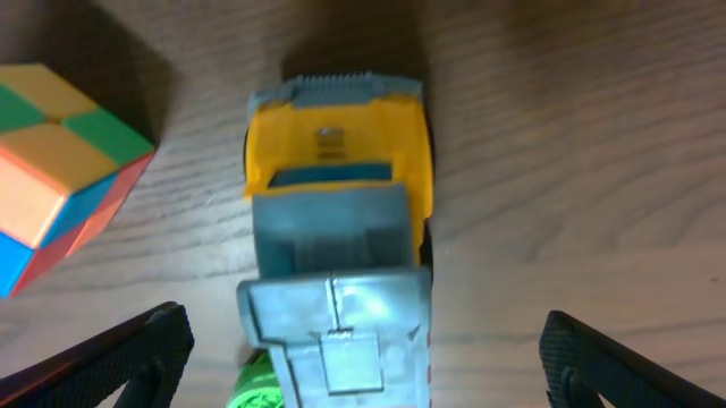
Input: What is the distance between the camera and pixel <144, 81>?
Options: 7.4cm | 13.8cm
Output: 13.8cm
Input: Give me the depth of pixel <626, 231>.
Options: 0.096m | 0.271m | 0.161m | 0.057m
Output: 0.161m
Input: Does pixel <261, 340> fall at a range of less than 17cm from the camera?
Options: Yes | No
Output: Yes
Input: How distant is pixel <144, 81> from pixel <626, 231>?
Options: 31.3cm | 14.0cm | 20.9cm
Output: 20.9cm
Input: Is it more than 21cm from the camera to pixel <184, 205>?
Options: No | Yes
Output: No
